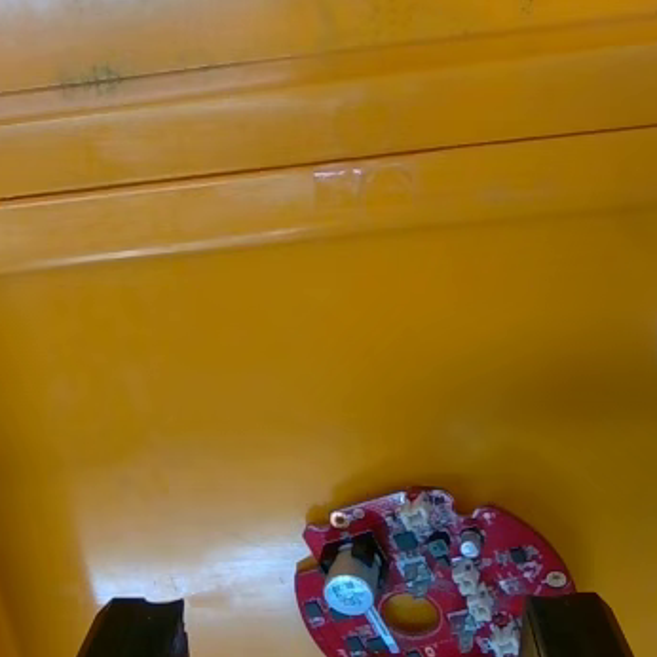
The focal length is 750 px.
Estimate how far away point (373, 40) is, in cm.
19.9
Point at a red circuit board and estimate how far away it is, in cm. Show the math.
Location: (513, 561)
Edge pixels: (322, 526), (504, 641)
Apparent size = sqrt((504 - 322)**2 + (641 - 526)**2) = 215 px
Real size ~ 6.9 cm
Depth = focal length * real size / apparent size = 750 * 6.9 / 215 = 24.1 cm
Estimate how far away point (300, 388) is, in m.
0.23
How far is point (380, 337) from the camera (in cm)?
22.5
